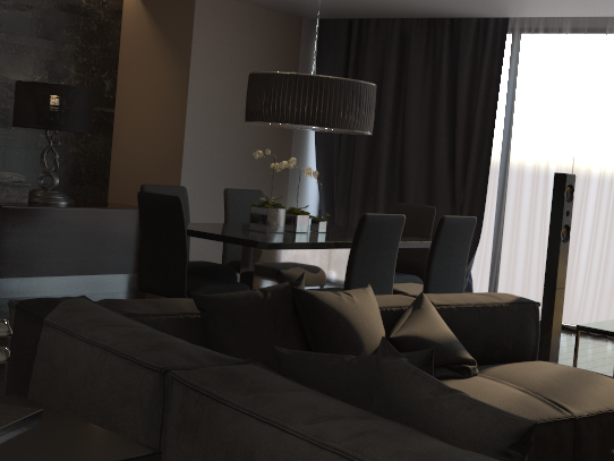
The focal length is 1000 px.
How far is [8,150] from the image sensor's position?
8.26m

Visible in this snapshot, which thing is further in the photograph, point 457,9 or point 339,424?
point 457,9

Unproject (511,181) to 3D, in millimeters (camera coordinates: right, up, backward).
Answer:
(1738, 413, -8342)

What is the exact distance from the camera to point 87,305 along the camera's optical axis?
327 centimetres

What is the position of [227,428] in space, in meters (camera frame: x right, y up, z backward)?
(-0.18, -0.44, -2.29)

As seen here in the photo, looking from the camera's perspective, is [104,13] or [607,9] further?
[104,13]

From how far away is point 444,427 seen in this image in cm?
216

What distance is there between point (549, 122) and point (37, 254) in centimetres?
418

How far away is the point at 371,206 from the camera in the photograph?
9.01m

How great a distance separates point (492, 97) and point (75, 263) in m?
3.63

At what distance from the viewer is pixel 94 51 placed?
8.70 m

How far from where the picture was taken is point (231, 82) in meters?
8.60

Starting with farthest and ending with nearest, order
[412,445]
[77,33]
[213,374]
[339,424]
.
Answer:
[77,33], [213,374], [339,424], [412,445]

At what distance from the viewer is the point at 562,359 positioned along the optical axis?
6753 mm

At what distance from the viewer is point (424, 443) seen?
6.43 feet

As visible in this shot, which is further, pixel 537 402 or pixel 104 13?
pixel 104 13

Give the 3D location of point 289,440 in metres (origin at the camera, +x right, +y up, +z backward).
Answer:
(-0.03, -0.44, -2.11)

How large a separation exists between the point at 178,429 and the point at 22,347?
0.99 m

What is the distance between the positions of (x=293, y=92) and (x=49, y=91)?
2728 mm

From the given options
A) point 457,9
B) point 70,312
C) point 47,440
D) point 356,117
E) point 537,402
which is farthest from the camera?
point 457,9

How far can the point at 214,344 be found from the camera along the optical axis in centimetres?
346

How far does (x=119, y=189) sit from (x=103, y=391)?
6.24 meters

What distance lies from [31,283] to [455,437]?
6.12 metres
